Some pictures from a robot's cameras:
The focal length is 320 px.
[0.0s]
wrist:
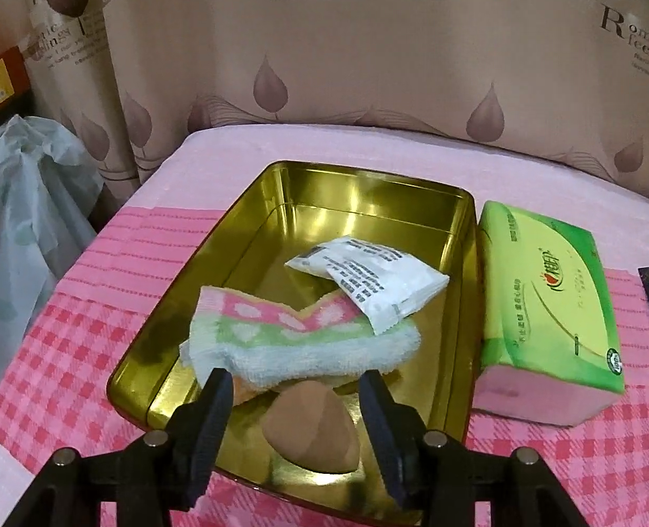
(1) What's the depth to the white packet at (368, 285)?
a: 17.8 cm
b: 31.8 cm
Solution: a
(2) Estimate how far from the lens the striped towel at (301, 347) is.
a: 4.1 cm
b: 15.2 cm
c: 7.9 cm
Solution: b
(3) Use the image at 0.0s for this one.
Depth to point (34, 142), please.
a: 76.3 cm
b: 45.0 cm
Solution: b
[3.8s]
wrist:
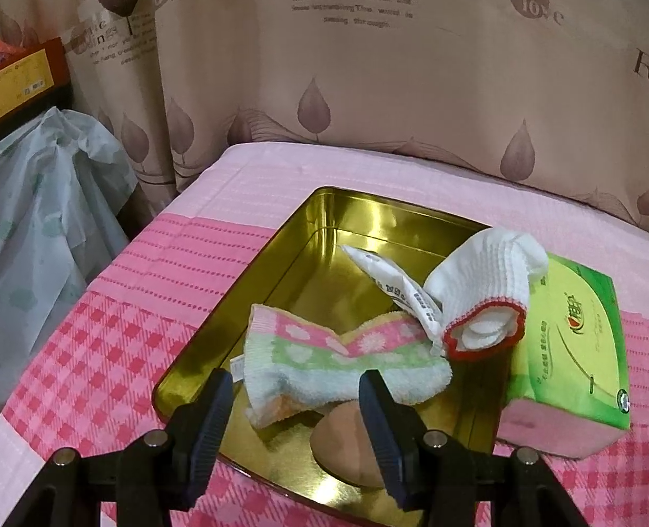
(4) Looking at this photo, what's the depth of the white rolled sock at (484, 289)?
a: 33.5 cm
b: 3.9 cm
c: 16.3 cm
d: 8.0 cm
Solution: c
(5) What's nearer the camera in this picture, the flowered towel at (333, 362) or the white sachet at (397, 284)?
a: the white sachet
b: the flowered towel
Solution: b
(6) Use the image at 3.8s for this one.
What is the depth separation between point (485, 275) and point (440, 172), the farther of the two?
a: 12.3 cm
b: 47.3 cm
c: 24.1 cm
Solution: c
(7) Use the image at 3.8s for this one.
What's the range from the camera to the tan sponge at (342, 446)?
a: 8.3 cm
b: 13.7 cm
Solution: b
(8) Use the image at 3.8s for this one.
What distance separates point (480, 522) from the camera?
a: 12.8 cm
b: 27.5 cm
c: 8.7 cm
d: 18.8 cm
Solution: a
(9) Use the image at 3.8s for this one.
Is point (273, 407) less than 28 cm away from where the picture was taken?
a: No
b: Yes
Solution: b
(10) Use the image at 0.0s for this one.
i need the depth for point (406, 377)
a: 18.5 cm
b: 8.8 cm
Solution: a
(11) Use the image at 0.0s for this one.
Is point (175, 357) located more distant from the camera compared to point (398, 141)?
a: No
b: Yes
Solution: a
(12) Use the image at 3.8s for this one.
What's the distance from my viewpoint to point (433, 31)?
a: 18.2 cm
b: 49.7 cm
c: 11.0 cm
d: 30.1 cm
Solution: d
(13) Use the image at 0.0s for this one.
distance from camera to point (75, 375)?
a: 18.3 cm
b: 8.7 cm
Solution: a
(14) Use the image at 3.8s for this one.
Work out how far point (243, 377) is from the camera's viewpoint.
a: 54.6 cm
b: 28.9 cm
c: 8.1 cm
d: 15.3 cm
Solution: d
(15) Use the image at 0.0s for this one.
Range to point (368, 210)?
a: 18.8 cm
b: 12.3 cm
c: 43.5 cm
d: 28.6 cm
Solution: d
